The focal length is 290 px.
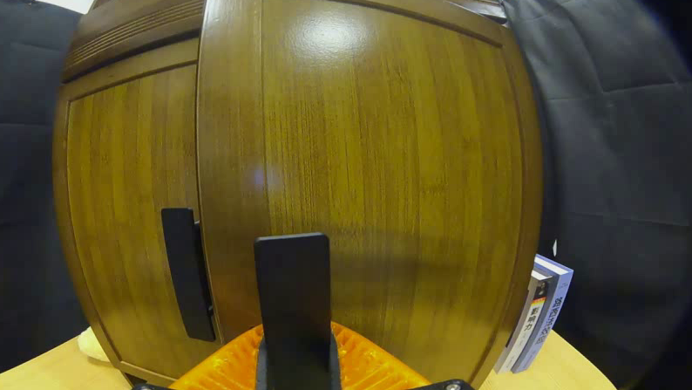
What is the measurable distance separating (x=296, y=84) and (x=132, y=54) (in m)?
0.243

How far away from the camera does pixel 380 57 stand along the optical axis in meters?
0.162

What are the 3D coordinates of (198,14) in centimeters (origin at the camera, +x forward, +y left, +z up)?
(20.5, 14.4, 22.1)

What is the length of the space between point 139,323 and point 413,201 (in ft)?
1.129

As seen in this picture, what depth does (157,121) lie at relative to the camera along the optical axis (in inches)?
8.52

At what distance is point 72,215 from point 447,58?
1.457ft

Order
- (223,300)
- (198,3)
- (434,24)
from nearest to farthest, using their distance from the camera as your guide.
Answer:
1. (223,300)
2. (434,24)
3. (198,3)

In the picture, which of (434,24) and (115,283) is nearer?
(434,24)

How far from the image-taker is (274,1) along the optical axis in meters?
0.140

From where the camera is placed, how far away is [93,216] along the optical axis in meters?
0.224

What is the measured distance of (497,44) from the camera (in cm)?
18.5

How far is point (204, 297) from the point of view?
7.55 inches

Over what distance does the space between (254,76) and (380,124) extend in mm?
82

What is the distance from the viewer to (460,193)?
0.186 meters

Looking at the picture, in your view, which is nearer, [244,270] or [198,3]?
[244,270]

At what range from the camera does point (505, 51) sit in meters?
0.187

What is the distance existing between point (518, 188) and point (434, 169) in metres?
0.088

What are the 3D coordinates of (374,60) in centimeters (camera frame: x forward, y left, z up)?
(16.1, -2.2, 9.8)

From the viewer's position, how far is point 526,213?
20.4 centimetres

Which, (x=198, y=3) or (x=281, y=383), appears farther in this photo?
(x=198, y=3)

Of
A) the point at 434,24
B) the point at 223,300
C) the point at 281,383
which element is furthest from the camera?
the point at 434,24

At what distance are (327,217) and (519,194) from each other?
161mm

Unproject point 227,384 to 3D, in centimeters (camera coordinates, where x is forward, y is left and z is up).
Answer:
(7.3, 3.9, -8.0)
